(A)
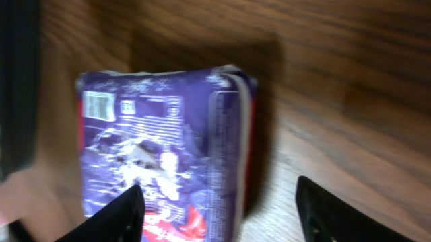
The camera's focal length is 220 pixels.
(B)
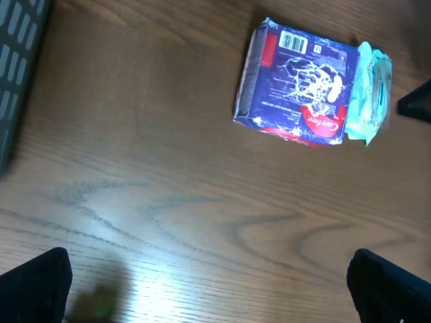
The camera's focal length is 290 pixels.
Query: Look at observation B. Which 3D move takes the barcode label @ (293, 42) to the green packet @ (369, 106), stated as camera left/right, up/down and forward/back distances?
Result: Right 4.2 inches / down 2.6 inches / forward 1.5 inches
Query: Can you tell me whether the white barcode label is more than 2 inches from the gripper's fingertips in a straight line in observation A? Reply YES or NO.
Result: YES
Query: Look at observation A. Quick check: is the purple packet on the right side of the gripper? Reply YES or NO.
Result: NO
